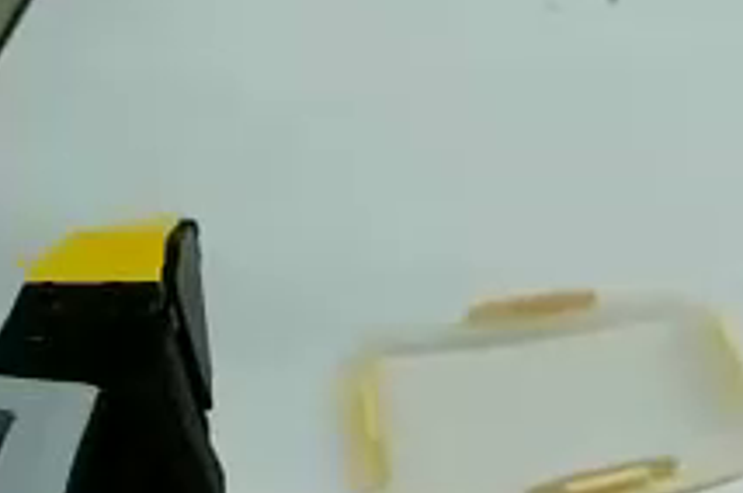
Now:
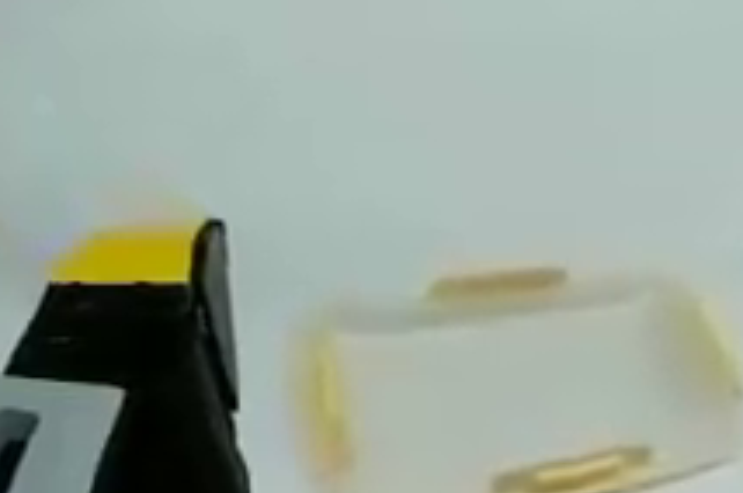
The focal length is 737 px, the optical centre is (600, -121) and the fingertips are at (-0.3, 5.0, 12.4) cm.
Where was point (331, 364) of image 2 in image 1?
[371, 387]
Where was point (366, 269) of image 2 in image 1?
[403, 297]
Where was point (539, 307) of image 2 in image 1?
[569, 329]
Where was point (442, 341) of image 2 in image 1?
[478, 363]
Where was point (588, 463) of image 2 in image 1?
[615, 474]
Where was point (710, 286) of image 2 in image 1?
[729, 307]
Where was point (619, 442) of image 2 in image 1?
[646, 455]
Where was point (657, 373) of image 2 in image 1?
[682, 388]
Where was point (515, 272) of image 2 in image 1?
[546, 296]
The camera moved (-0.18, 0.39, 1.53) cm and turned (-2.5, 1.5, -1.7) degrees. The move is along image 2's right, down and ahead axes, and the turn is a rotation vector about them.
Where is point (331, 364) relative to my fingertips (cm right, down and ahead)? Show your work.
Match in image 1: (371, 387)
Lens distortion: too large to triangulate
Estimated depth ≈ 24.3 cm
Right of the camera ≈ -11.2 cm
Down from the camera ≈ 20.2 cm
From the fingertips = (right, down, depth) - fingertips = (-11.2, 20.2, 24.3) - (-0.3, 5.0, 12.4) = (-10.9, 15.2, 11.9) cm
Is that point where the fingertips would close? no
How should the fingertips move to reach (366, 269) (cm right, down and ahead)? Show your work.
Match in image 1: (403, 297)
Lens distortion: too large to triangulate
Estimated depth ≈ 29.7 cm
Right of the camera ≈ -10.9 cm
Down from the camera ≈ 18.2 cm
From the fingertips = (right, down, depth) - fingertips = (-10.9, 18.2, 29.7) - (-0.3, 5.0, 12.4) = (-10.6, 13.2, 17.3) cm
Is that point where the fingertips would close? no
